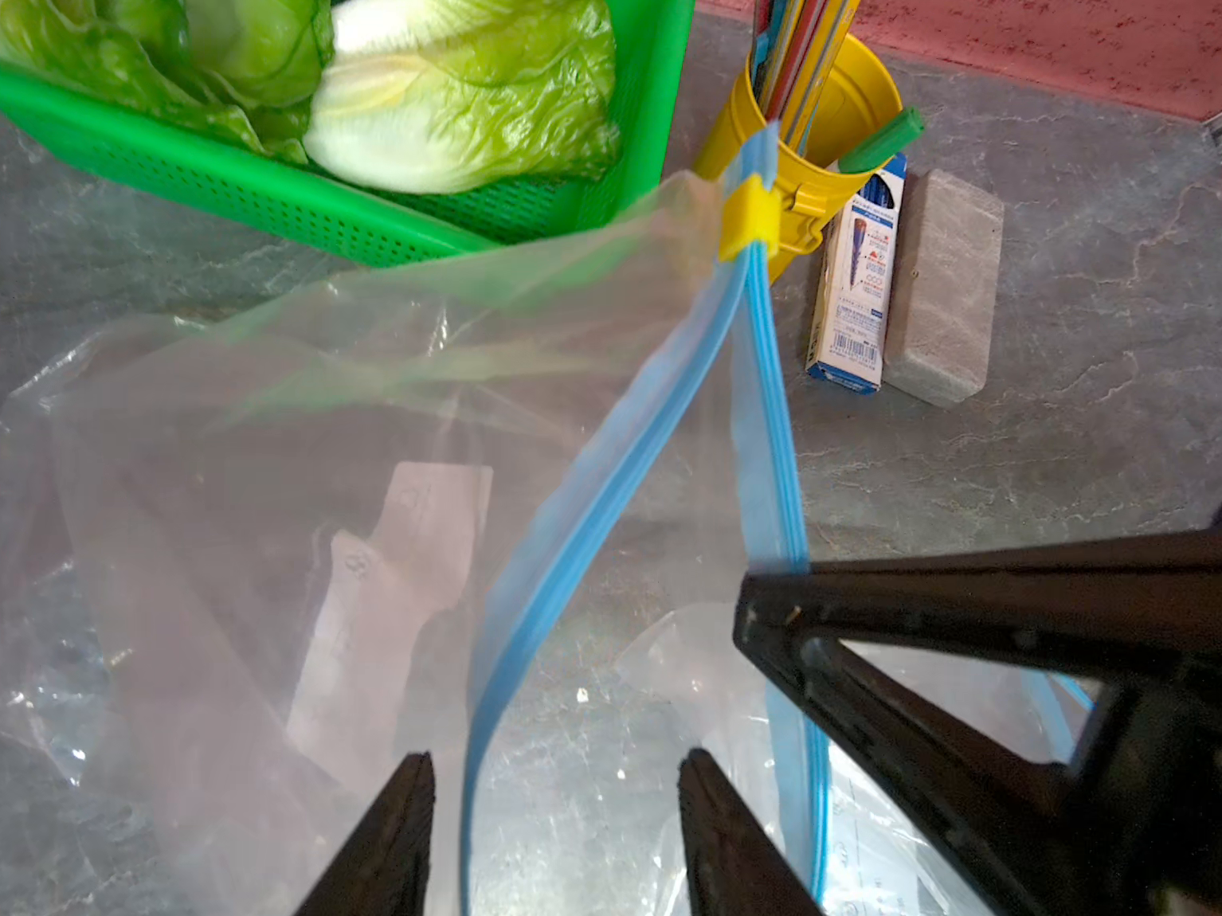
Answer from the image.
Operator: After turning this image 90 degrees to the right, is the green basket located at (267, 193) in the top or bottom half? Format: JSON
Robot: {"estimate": "top"}
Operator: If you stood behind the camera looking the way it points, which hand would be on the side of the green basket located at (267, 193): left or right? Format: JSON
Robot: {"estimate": "left"}
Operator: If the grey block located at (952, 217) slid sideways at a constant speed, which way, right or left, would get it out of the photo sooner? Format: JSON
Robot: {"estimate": "right"}
